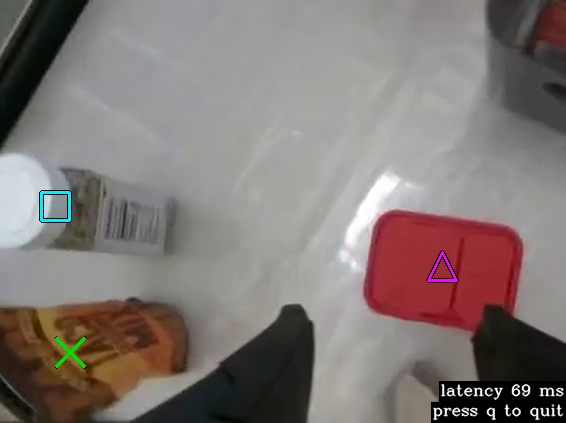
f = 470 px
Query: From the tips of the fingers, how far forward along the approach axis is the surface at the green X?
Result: Close to 111 millimeters.
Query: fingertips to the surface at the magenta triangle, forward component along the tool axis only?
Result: The surface at the magenta triangle is 90 millimeters ahead.
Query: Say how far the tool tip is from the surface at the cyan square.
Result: Distance is 191 millimeters.
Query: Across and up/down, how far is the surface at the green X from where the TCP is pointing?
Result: Approximately 154 millimeters left and 76 millimeters down.
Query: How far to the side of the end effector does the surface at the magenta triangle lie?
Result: 29 millimeters right, more or less.
